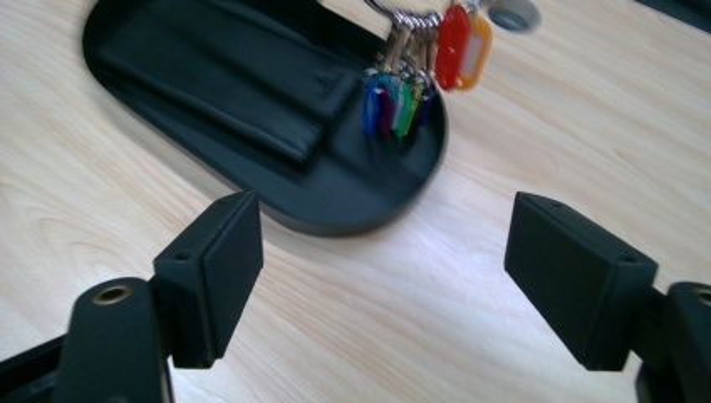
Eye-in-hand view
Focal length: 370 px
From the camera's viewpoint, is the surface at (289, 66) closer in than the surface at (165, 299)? no
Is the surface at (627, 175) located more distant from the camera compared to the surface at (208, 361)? yes
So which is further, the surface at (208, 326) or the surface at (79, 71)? surface at (79, 71)
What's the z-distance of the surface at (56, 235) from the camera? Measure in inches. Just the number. 9.3
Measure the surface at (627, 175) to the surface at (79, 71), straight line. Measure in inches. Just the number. 17.0
